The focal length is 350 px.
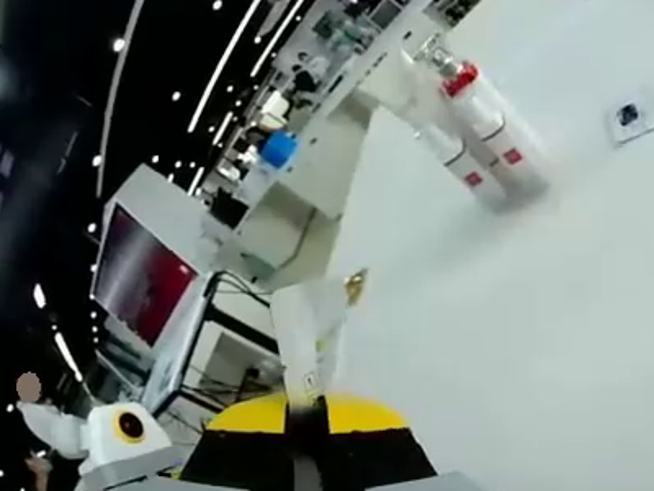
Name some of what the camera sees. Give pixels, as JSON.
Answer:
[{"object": "sachet", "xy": [306, 333]}]

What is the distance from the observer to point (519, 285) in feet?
0.835

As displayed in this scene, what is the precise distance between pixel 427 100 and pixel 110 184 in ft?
16.494

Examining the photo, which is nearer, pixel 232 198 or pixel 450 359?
pixel 450 359

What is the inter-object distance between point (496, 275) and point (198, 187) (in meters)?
5.126

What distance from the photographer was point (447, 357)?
28.2 centimetres

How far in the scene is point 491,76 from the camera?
0.497 meters

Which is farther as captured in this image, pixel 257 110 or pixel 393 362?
pixel 257 110

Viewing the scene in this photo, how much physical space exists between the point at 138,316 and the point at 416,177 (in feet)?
2.215

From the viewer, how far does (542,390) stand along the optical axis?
0.601 feet

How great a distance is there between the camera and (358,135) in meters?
2.845

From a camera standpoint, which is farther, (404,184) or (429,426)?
(404,184)

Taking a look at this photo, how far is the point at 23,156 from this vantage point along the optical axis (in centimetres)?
45.6

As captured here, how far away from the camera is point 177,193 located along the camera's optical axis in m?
4.608

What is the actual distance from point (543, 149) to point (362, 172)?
0.568 meters

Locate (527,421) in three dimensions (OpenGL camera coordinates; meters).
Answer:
(0.134, -0.115, -0.178)

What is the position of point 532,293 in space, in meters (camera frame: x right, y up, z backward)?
(0.164, -0.038, -0.238)

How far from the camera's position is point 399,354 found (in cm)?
34.0
